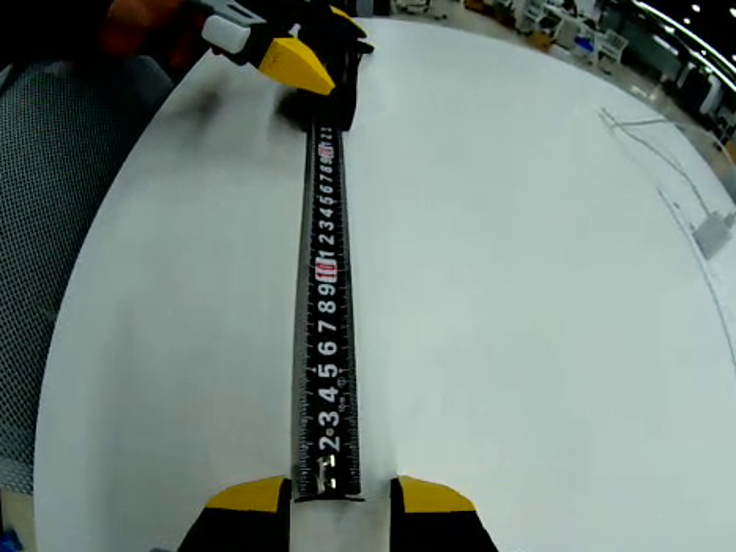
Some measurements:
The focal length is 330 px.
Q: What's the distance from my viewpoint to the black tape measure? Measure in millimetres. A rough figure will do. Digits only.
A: 115
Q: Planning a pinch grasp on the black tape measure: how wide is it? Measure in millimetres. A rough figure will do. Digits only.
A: 23
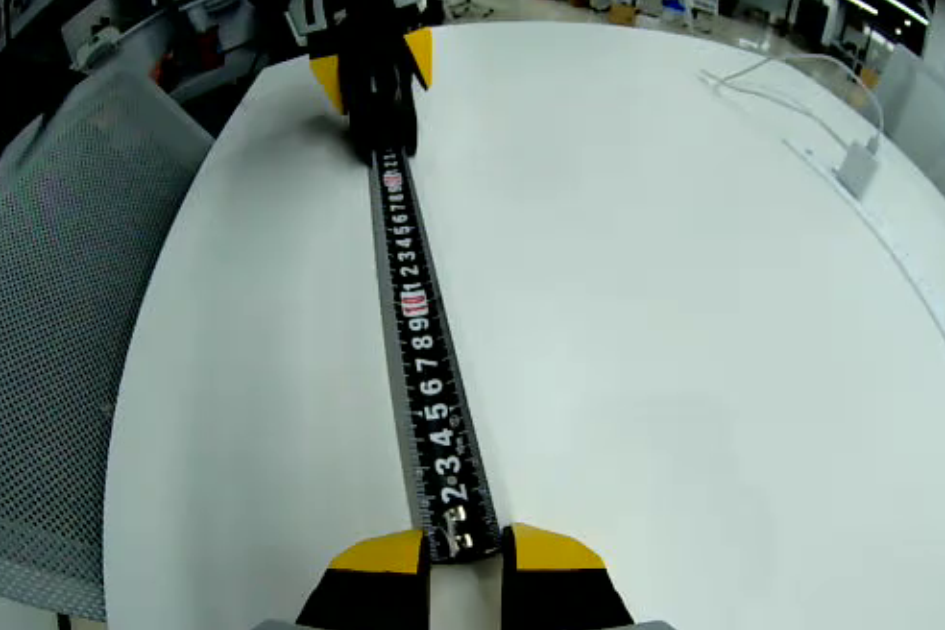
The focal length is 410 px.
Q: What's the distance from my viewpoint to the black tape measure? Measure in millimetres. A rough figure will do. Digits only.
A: 132
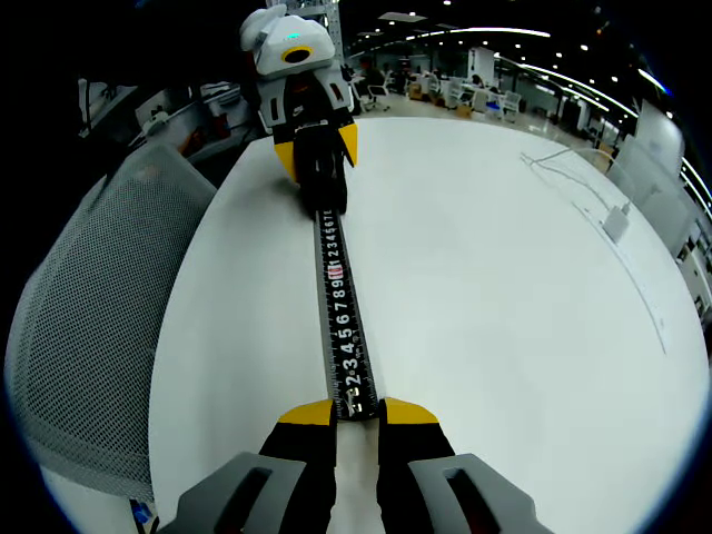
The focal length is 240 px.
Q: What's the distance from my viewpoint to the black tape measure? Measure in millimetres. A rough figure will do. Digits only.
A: 117
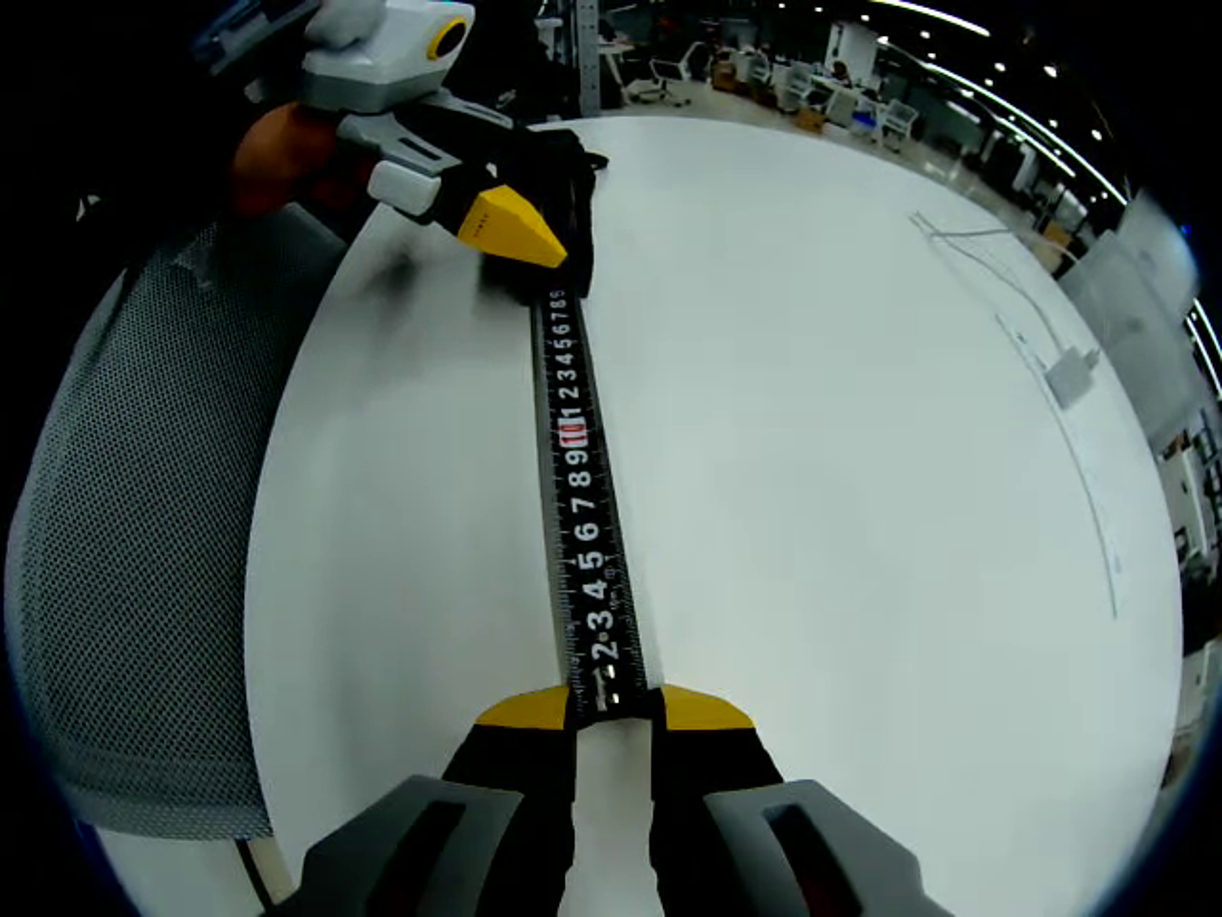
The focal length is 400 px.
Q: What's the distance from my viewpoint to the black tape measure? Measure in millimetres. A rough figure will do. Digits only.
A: 118
